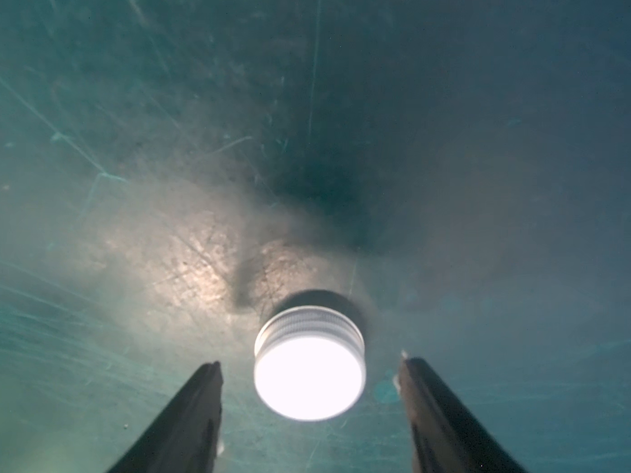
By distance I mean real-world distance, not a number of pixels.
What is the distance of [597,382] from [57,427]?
22.4 centimetres

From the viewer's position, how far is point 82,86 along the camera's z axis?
75 mm

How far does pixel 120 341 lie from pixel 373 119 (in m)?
0.114

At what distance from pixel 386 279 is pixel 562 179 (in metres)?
0.060

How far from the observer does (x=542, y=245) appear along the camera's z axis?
0.103 metres

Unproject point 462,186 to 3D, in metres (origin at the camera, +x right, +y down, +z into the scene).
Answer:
(0.044, -0.014, 0.093)

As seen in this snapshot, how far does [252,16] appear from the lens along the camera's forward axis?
71 millimetres

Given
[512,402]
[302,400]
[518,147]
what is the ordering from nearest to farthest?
1. [518,147]
2. [302,400]
3. [512,402]

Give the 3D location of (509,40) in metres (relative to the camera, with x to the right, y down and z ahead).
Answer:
(0.050, -0.047, 0.076)

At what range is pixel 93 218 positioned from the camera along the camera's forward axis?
0.300ft

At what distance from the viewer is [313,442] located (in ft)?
0.465

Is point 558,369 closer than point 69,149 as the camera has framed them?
No

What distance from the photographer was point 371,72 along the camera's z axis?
7.8 cm

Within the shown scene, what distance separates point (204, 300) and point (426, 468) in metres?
0.081

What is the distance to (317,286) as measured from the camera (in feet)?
0.347

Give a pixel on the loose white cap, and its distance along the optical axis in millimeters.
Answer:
[309, 376], 108 millimeters

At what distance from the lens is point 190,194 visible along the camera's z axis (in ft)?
0.294

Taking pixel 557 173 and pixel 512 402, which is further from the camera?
pixel 512 402
